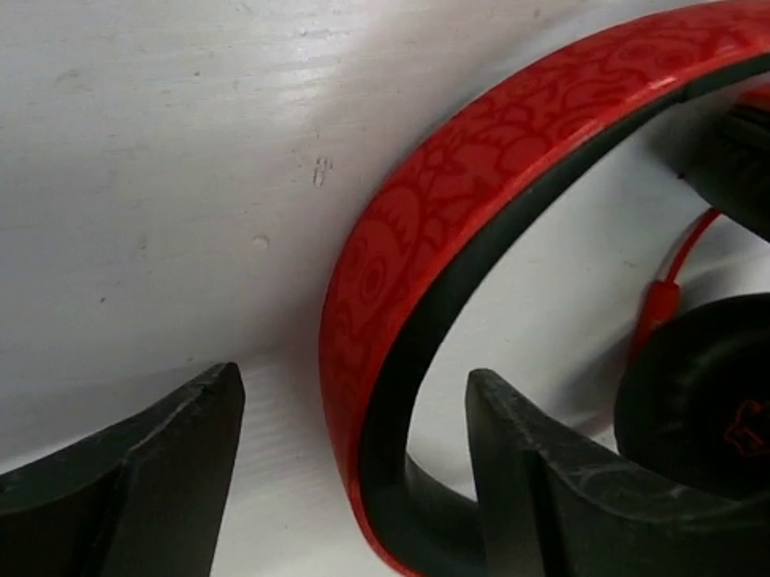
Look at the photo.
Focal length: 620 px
### A tray lid slides in from the camera's right side. Which is hidden last: the headphones located at 754,390 or the red headband located at 476,184?
The red headband

### If the gripper ignored the item closer to the image's top edge, which of the red headband located at 476,184 or the headphones located at 754,390 would it pick?
The headphones

### With two side-by-side cameras at this spot, which would have the smaller pixel offset between views: the headphones located at 754,390 or the red headband located at 476,184?
The headphones

### If you reflected this image in a mirror held along its side edge, would the reflection show the headphones located at 754,390 to the left or right of the red headband located at 476,184?
Left

### If the items were listed from top to bottom as they appear in the image, would the headphones located at 754,390 come before the red headband located at 476,184?
No

